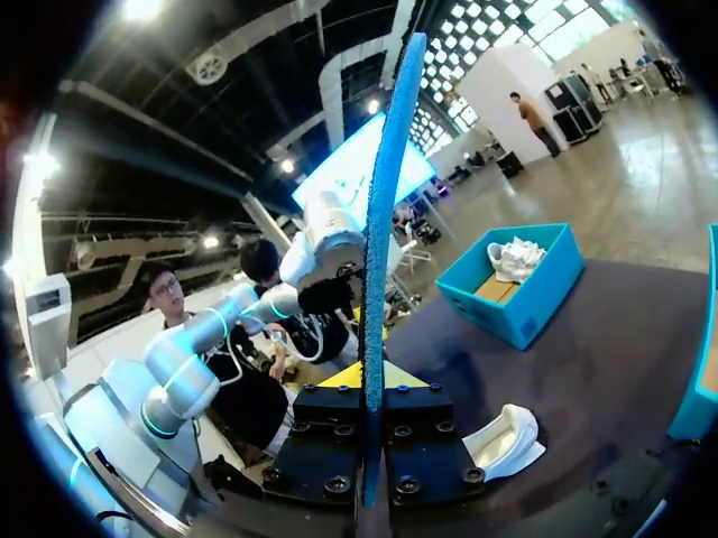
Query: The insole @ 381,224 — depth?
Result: 7 cm
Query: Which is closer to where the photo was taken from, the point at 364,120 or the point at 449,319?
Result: the point at 449,319
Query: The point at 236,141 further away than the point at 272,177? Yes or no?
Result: no
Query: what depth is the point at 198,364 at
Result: 36 cm
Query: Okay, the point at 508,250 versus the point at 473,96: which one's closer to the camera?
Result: the point at 508,250
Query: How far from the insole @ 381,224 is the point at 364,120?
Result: 781 cm
